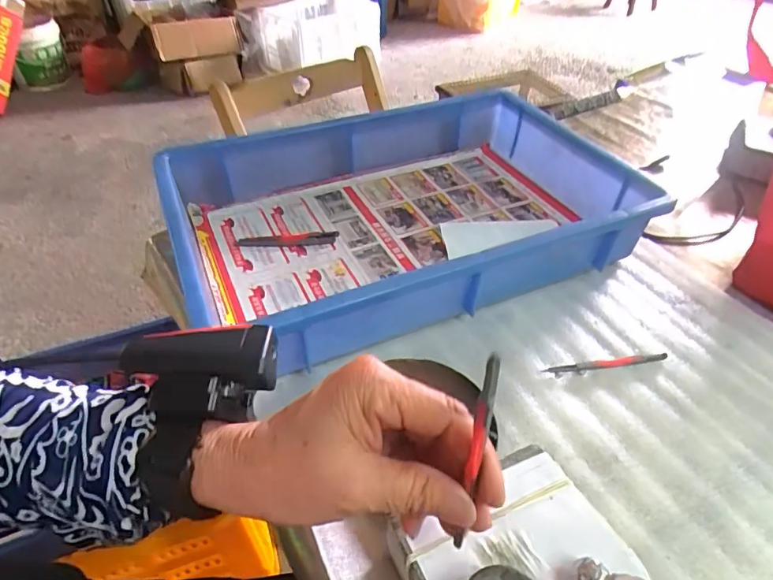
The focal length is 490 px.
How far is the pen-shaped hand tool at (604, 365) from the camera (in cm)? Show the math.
Edge pixels: (543, 373), (667, 355)
Physical span across the line of sight: about 10.1 cm
Span in pixels = sqrt((667 - 543)^2 + (373 - 355)^2) = 125 px
Depth = focal length * physical span / span in pixels = 490 * 10.1 / 125 = 39.6 cm
